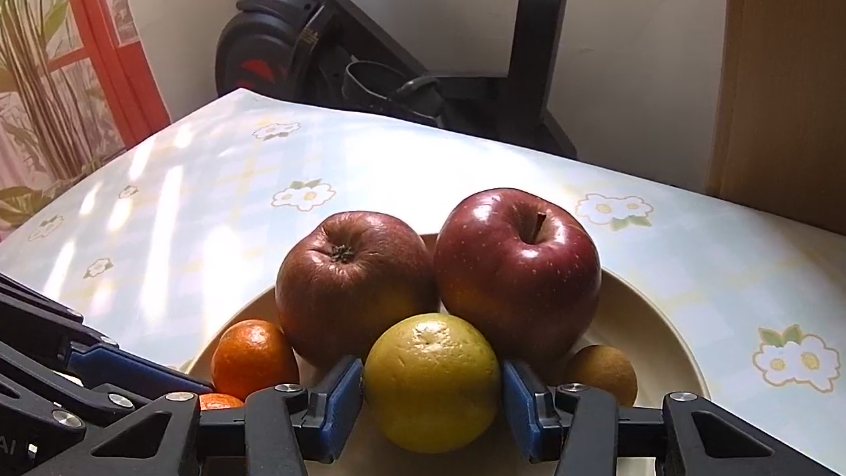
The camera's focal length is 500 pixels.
1. I'd like to know the width of the large yellow citrus near 430,376.
1) 75mm
2) 137mm
3) 249mm
4) 41mm
4) 41mm
2. Depth estimate for the exercise bike near 297,42, please.
1) 834mm
2) 119mm
3) 436mm
4) 228mm
1) 834mm
3. Give an estimate of the distance between the large yellow citrus near 430,376 and the plate near 371,470.
1) 58mm
2) 27mm
1) 58mm
4. How far into the scene is the plate, counting from the camera?
1) 259mm
2) 70mm
3) 108mm
4) 167mm
4) 167mm
